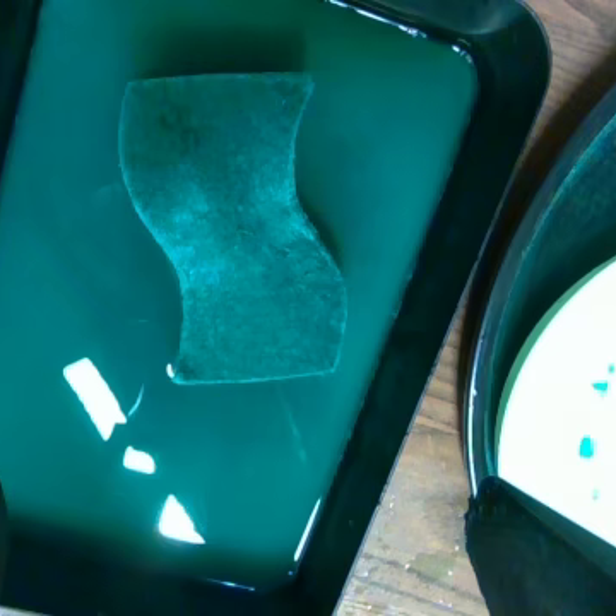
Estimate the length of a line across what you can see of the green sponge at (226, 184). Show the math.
Physical span ≈ 11.6 cm
Edges: (209, 76), (258, 380)
Span in the image = √((258 − 209)² + (380 − 76)²) = 308 px
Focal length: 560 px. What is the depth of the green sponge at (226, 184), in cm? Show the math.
Depth = focal length × physical span / span in the image = 560 × 11.6 / 308 = 21.1 cm
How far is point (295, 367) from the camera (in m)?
0.23
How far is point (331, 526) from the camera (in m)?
0.26
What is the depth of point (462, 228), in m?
0.22
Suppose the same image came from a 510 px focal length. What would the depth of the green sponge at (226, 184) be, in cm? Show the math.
Depth = focal length × physical span / span in the image = 510 × 11.6 / 308 = 19.2 cm
